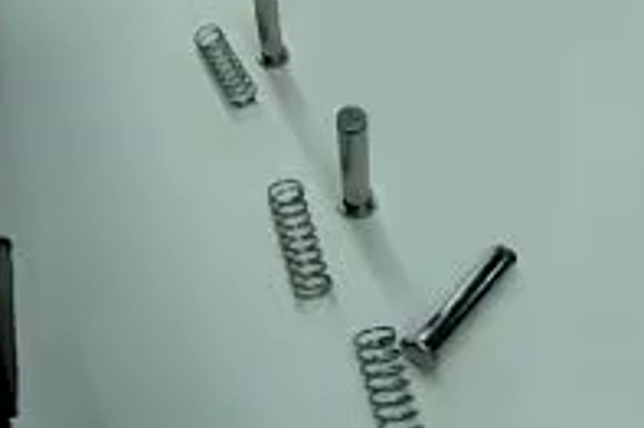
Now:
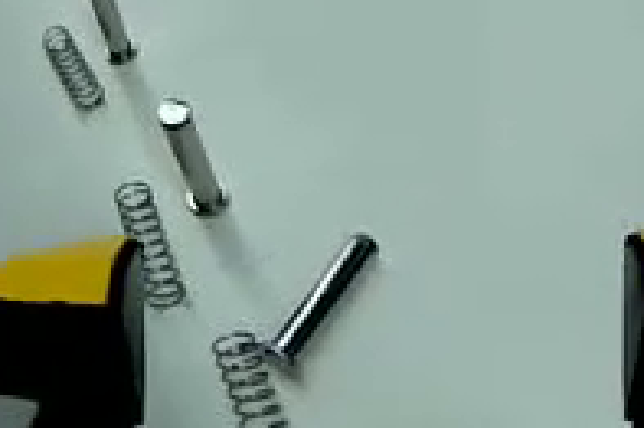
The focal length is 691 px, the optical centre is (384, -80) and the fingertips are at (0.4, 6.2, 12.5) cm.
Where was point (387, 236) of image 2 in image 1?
[523, 248]
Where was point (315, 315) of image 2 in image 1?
[455, 316]
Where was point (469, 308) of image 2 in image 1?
[593, 320]
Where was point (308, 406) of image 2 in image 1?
[440, 400]
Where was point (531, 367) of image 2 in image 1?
out of view
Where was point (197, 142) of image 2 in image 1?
[364, 147]
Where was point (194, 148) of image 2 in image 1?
[360, 153]
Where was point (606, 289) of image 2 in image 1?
out of view
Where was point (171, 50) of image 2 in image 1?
[325, 59]
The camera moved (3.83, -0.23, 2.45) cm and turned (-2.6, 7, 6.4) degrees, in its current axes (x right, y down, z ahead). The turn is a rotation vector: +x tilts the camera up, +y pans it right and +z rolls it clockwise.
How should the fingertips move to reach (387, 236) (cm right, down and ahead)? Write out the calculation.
Match in image 1: (523, 248)
Lens distortion: too large to triangulate
Estimated depth ~ 24.3 cm
Right of the camera ~ 0.1 cm
Down from the camera ~ 12.0 cm
From the fingertips = (right, down, depth) - fingertips = (0.1, 12.0, 24.3) - (0.4, 6.2, 12.5) = (-0.3, 5.8, 11.8) cm
Between the fingers? no
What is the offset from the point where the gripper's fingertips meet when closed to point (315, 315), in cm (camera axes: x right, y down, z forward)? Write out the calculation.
Match in image 1: (455, 316)
Lens distortion: too large to triangulate
Estimated depth ~ 20.7 cm
Right of the camera ~ -2.3 cm
Down from the camera ~ 13.4 cm
From the fingertips = (right, down, depth) - fingertips = (-2.3, 13.4, 20.7) - (0.4, 6.2, 12.5) = (-2.7, 7.2, 8.2) cm
Between the fingers? no
